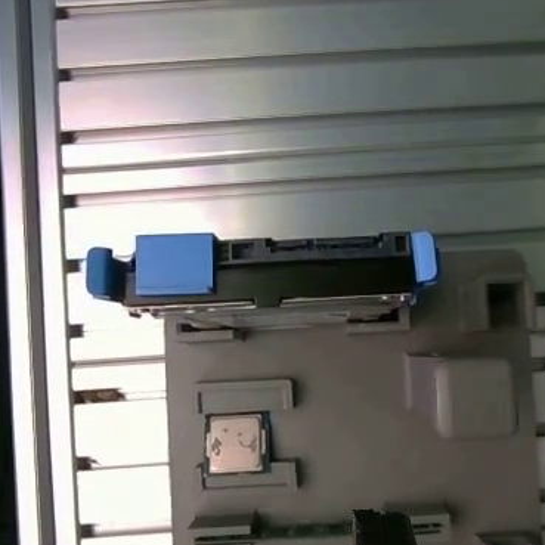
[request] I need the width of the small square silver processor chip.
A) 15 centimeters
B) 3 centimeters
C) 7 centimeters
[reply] B
